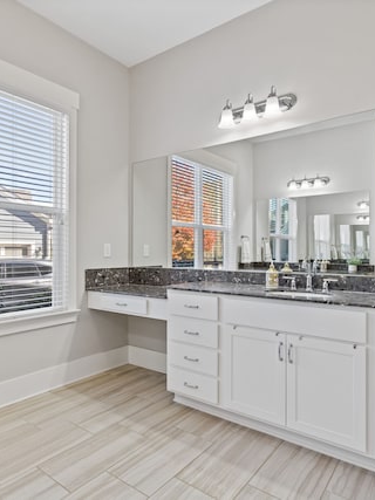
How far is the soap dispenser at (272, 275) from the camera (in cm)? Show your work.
Edge pixels: (272, 261), (272, 289)
Real size ≈ 19.8 cm
Apparent size = 289 − 261 = 28 px
Focal length ≈ 370 px
Depth = focal length × real size / apparent size = 370 × 19.8 / 28 = 261.6 cm
